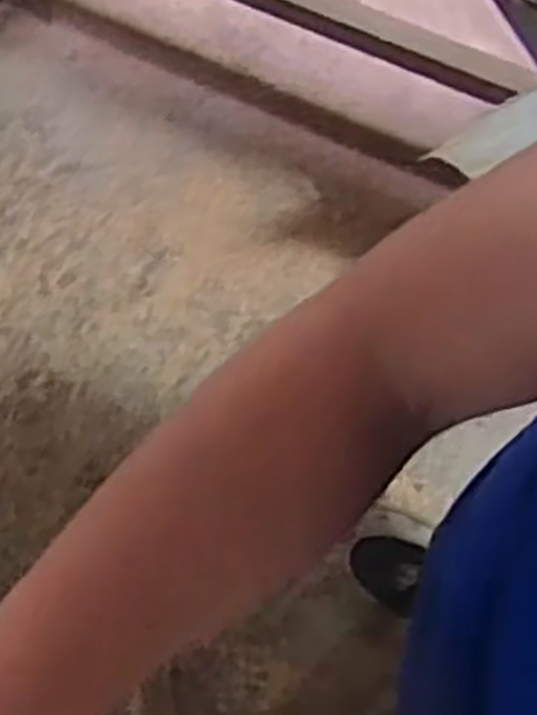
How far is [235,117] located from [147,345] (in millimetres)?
411

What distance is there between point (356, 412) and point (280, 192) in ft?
4.30

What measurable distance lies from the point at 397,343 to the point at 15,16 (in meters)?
1.66

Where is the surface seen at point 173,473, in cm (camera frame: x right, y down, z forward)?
(-3.3, 4.0, 36.9)

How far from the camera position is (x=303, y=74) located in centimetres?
174.7

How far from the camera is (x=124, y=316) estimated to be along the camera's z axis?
1.58 m

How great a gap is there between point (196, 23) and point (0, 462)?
0.80m

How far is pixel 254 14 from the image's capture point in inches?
67.17

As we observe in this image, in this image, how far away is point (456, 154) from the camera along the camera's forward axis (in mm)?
1010

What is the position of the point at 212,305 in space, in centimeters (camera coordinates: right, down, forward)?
(-8.2, -7.9, 158.4)

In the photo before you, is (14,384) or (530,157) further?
(14,384)

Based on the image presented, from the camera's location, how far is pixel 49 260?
5.346 feet

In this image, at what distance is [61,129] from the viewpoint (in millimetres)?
1733

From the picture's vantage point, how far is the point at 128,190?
1585 millimetres

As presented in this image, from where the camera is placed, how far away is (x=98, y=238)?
162.8 centimetres

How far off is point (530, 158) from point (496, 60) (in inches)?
51.14

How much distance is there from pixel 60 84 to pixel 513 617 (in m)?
1.60

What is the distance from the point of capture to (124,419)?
1.49 meters

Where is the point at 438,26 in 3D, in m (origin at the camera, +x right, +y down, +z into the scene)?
(0.257, -0.500, 1.576)

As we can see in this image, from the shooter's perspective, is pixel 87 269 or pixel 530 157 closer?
pixel 530 157
